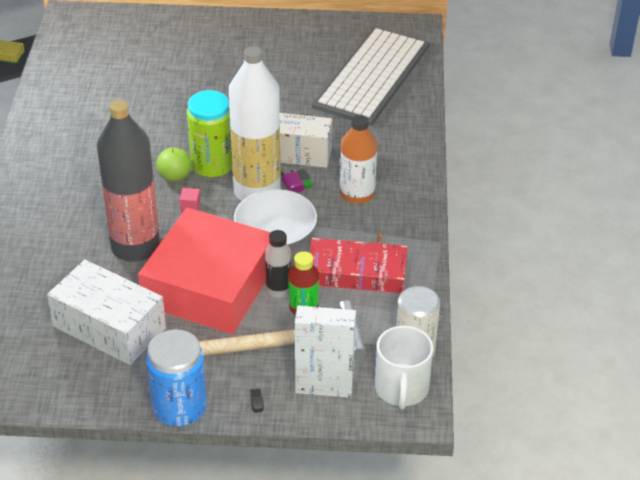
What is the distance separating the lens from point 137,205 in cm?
226.0

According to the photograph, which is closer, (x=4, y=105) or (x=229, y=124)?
(x=229, y=124)

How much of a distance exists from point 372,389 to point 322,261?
0.889ft

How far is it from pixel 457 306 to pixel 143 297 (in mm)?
1206

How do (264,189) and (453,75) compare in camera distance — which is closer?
(264,189)

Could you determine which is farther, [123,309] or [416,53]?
[416,53]

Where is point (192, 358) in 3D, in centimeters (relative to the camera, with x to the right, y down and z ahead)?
(-19.1, 17.7, 199.9)

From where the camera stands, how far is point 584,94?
3.82 metres

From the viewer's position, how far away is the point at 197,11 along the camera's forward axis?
291.5 centimetres

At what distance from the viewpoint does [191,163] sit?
251.7cm

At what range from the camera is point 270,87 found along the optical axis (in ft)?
7.56

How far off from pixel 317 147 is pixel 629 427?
39.56 inches

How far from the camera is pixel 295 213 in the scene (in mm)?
2425

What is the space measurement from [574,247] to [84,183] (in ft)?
4.56

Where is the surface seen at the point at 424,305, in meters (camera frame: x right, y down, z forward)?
(0.165, 0.103, 2.105)

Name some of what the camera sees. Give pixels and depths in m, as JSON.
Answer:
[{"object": "plug", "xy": [256, 400], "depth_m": 2.099}, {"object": "bowl", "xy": [278, 213], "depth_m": 2.433}]

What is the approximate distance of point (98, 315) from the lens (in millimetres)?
2145

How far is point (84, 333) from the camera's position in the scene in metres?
2.19
